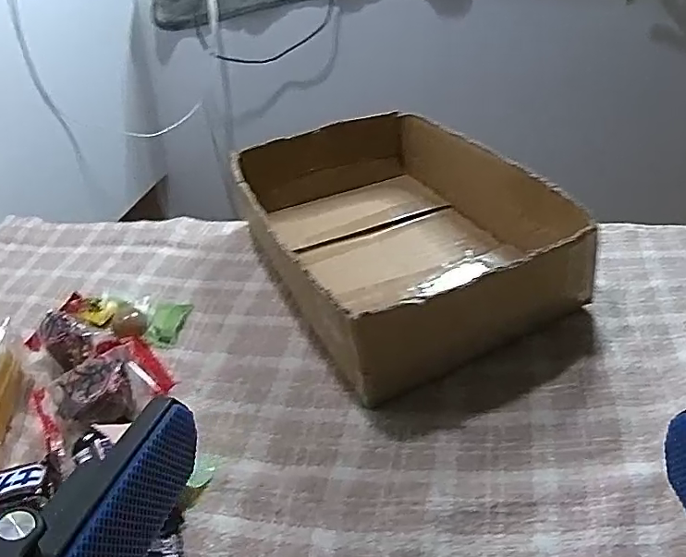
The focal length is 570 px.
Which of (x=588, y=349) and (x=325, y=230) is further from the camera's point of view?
(x=325, y=230)

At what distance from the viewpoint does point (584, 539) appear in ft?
0.686

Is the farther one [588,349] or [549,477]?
[588,349]

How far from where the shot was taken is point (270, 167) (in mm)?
476

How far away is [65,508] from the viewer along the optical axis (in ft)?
0.254

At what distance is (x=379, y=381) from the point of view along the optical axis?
289 millimetres

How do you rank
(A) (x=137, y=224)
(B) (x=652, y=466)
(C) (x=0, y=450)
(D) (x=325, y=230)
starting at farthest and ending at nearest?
(A) (x=137, y=224) > (D) (x=325, y=230) > (C) (x=0, y=450) > (B) (x=652, y=466)

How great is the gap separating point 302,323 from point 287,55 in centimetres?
56.4

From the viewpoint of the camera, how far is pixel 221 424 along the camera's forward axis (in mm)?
301

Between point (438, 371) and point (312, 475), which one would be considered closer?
point (312, 475)

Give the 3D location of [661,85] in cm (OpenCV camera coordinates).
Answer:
(45.3, -27.8, 69.4)

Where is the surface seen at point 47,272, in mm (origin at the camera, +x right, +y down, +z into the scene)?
(-264, -1, 458)

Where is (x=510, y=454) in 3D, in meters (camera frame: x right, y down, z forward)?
(0.079, 0.087, 0.259)

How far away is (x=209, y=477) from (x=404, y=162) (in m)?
0.347

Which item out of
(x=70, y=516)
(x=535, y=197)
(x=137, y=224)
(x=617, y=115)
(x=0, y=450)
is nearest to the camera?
(x=70, y=516)

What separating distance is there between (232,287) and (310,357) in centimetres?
10.0

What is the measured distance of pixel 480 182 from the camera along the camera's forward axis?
16.51 inches

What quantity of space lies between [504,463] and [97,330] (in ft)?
0.932

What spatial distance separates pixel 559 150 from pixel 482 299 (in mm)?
591

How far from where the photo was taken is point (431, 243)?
0.422 meters

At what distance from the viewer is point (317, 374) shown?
326 mm

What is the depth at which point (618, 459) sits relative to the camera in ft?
0.790

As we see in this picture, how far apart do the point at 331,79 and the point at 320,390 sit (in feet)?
1.982
